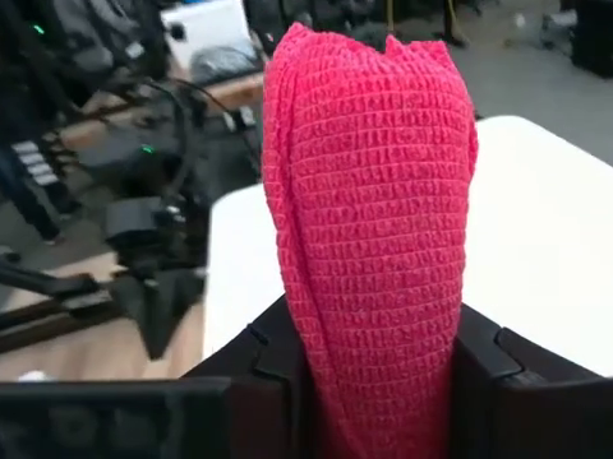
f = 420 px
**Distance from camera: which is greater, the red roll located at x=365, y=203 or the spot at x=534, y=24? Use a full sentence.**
When the red roll located at x=365, y=203 and the spot at x=534, y=24 are compared by camera distance, the farther is the spot at x=534, y=24.

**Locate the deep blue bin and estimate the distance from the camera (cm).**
There isn't a deep blue bin in this view.

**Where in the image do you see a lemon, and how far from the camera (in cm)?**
I can't answer that: there isn't a lemon in the photo.

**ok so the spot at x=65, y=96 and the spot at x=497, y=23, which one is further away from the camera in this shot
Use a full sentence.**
Of the two, the spot at x=65, y=96 and the spot at x=497, y=23, the farther is the spot at x=497, y=23.

